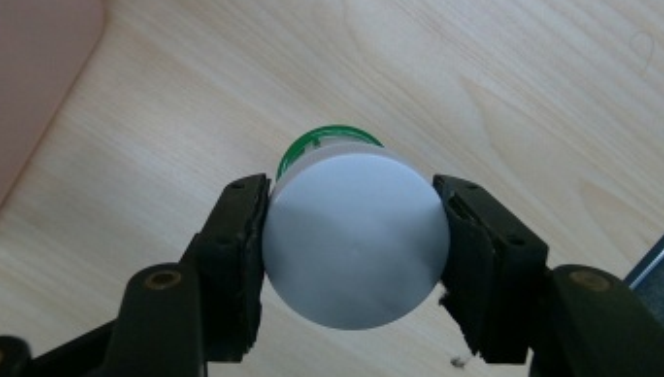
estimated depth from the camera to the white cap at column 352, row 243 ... 3 in
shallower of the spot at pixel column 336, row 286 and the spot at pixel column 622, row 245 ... The spot at pixel column 336, row 286
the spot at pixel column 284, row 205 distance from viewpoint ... 3 in
